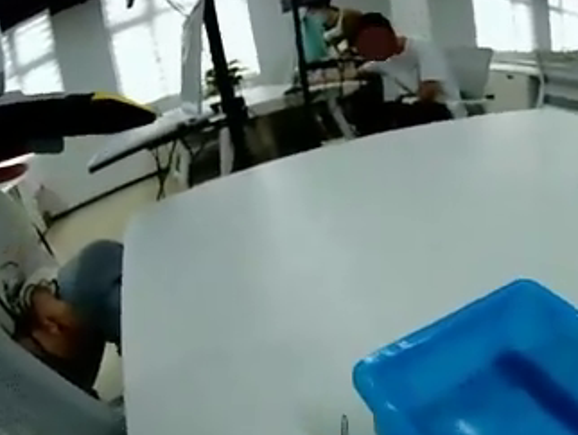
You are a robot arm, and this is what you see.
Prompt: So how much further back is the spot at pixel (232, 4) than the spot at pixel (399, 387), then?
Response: roughly 375.1cm

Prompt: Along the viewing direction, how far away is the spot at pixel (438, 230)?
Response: roughly 36.0cm

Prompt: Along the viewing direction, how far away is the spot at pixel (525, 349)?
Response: roughly 18.3cm

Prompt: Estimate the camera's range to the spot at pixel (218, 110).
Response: roughly 87.2cm

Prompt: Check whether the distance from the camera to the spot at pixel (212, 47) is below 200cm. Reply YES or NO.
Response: YES

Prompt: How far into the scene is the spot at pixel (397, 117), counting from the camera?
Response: roughly 196.2cm

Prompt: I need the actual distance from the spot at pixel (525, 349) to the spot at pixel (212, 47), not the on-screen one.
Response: roughly 84.8cm

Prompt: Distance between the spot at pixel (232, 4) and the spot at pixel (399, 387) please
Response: roughly 462.3cm

